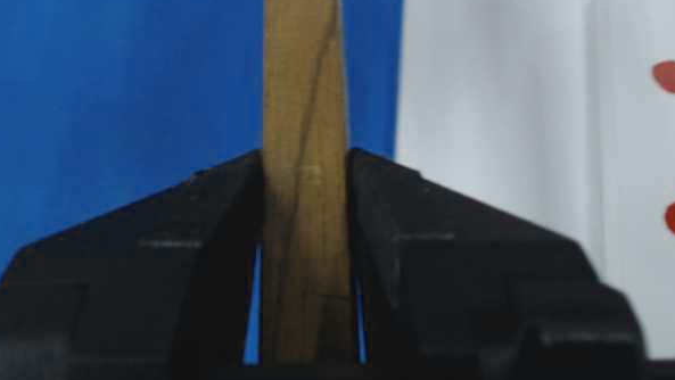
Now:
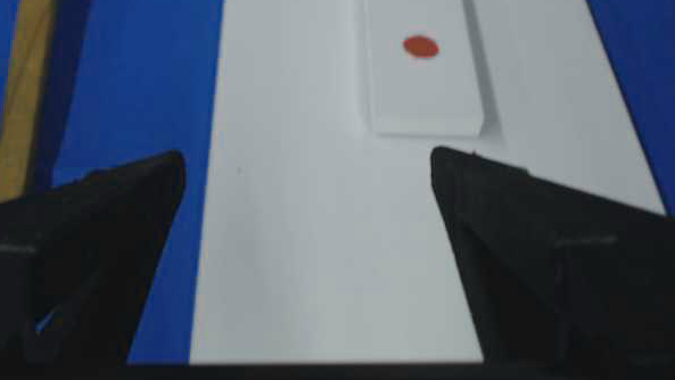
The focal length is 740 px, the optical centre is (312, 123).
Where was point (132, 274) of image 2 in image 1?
on the gripper
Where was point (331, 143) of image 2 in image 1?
out of view
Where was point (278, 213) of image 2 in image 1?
out of view
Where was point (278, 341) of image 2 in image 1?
out of view
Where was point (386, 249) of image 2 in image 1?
out of view
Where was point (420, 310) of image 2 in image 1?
out of view
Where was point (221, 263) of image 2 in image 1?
out of view
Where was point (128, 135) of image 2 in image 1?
out of view
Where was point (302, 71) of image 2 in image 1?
out of view
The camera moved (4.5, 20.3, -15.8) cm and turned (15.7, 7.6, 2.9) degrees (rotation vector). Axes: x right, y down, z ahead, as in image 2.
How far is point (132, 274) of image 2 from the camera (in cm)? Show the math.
Match in image 1: it moves with the camera, so can't triangulate
Estimated depth ≈ 13.7 cm
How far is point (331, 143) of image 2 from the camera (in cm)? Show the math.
Match in image 1: out of view, so can't triangulate
Estimated depth ≈ 37.3 cm
